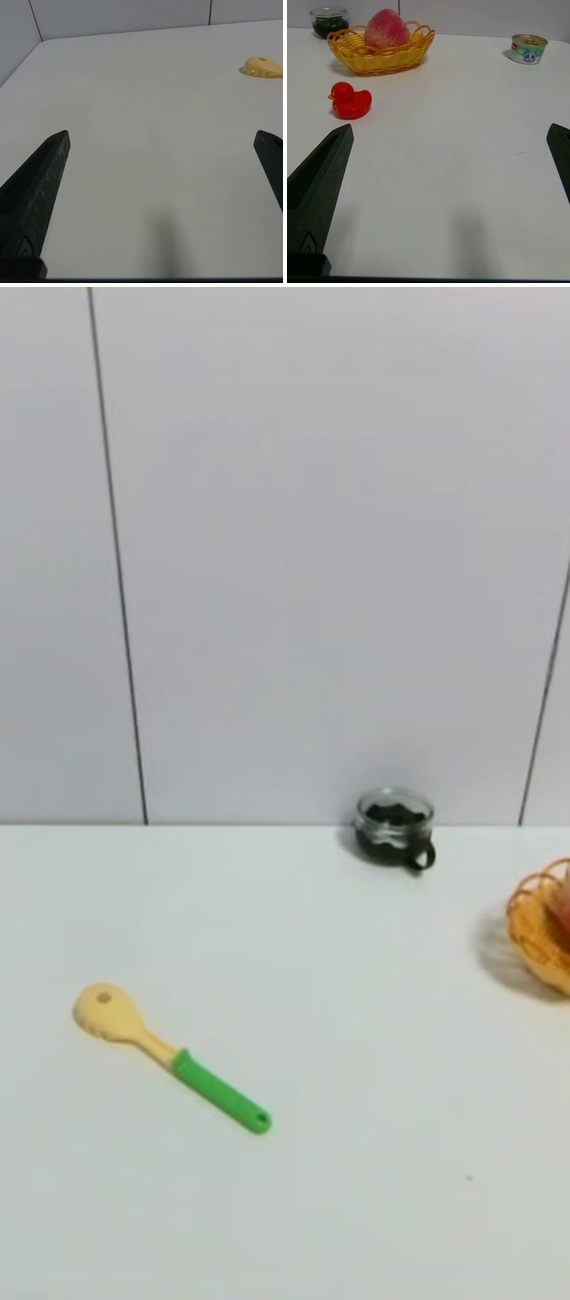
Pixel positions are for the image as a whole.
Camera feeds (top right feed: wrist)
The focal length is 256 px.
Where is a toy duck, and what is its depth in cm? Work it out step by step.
Pixel: (351, 103)
Endpoints: (329, 95), (368, 110)
Size in pixels = √((368 − 329)² + (110 − 95)²) = 42 px
True size ≈ 5.0 cm
Distance = focal length × true size / size in pixels = 256 × 5.0 / 42 = 30.5 cm
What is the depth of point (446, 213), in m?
0.222
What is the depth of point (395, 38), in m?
0.414
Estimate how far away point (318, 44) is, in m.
0.527
